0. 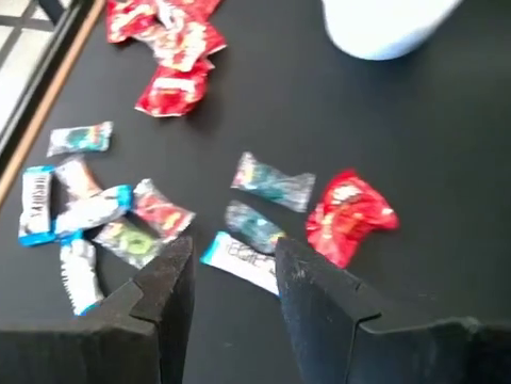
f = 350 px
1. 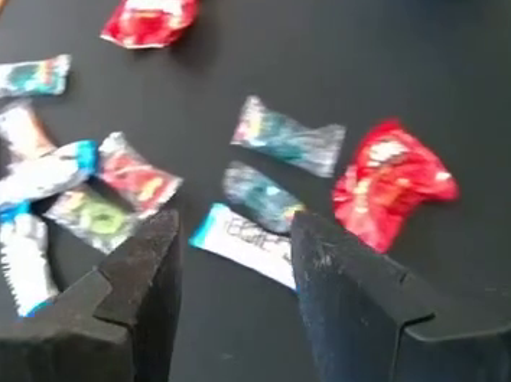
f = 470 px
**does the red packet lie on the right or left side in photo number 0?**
left

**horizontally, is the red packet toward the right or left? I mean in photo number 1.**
left

